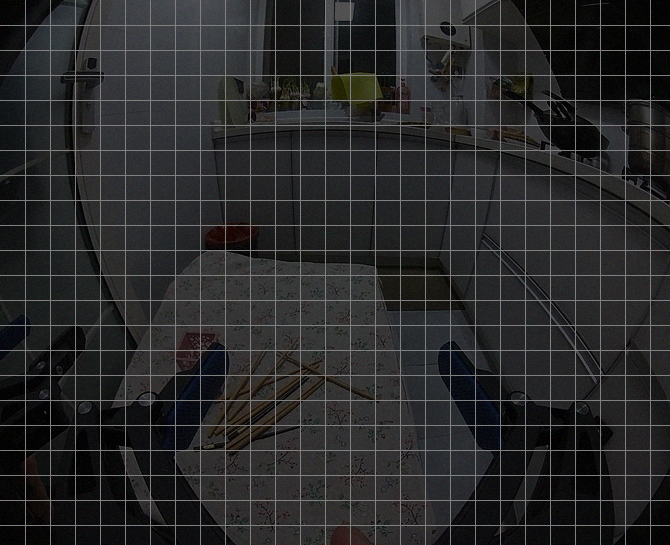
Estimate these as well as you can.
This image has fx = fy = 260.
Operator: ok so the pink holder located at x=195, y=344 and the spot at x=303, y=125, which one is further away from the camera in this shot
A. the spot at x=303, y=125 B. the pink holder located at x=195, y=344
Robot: A
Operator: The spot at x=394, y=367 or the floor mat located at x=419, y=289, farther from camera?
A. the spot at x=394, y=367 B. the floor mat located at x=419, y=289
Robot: B
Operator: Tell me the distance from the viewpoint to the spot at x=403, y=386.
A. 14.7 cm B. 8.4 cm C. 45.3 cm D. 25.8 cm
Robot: C
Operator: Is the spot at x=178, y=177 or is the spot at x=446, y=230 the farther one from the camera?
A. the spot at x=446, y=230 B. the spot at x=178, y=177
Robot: A
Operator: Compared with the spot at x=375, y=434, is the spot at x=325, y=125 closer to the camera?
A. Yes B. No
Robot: B
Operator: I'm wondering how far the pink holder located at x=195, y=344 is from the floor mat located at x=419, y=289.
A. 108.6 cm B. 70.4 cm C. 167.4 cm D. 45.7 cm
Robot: A
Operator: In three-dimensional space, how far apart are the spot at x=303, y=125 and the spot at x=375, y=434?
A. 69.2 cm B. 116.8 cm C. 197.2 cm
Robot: B
